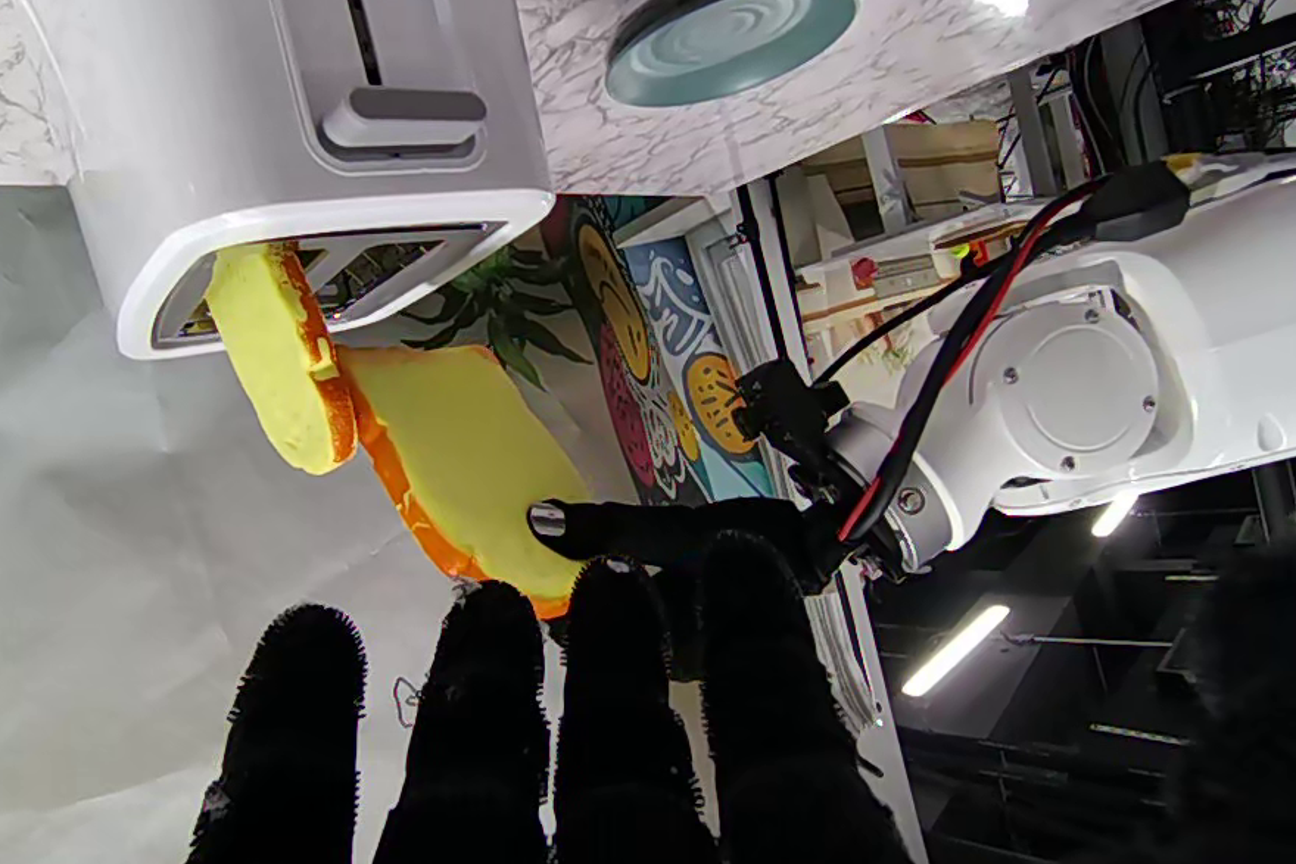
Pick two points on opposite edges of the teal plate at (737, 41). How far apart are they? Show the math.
Real size ≈ 18.0 cm
Opposite edges: (605, 85), (855, 2)
Size in pixels = √((855 − 605)² + (85 − 2)²) = 263 px
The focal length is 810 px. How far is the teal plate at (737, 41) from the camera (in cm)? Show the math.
Depth = focal length × real size ÷ size in pixels = 810 × 18.0 ÷ 263 = 55.4 cm
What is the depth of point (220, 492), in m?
0.883
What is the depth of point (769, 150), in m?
0.976
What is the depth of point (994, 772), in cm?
339.1
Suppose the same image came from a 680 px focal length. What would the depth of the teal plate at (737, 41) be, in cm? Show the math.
Depth = focal length × real size ÷ size in pixels = 680 × 18.0 ÷ 263 = 46.5 cm
